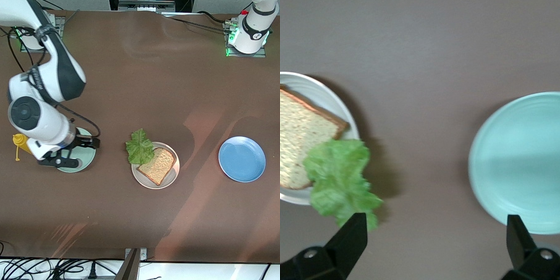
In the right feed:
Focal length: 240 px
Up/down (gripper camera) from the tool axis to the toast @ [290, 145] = up
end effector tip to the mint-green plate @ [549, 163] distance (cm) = 22
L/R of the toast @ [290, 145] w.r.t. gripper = left
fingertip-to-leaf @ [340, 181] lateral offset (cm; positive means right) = -15
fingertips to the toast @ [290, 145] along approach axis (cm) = 19
